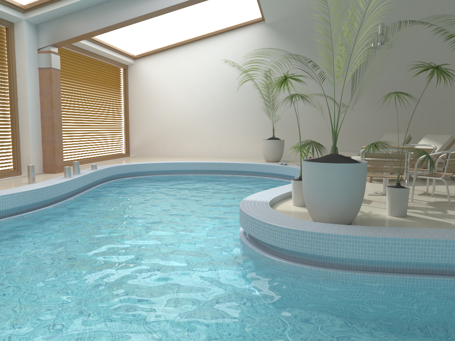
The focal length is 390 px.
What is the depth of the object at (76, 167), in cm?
749.1
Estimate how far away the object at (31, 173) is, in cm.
688.6
